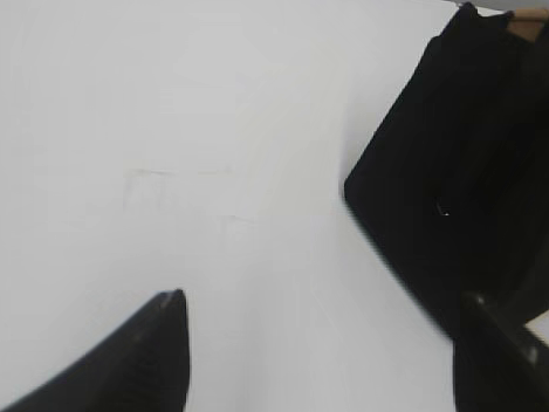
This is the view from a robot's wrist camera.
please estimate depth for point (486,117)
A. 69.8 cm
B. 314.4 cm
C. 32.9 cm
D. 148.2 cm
C. 32.9 cm

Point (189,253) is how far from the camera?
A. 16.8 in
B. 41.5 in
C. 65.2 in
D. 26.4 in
A. 16.8 in

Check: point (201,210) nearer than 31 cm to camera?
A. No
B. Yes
A. No

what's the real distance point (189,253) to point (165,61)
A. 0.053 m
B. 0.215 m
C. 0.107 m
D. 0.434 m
B. 0.215 m

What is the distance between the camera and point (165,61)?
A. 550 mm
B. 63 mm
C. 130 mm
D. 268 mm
A. 550 mm

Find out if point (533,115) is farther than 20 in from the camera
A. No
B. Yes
A. No

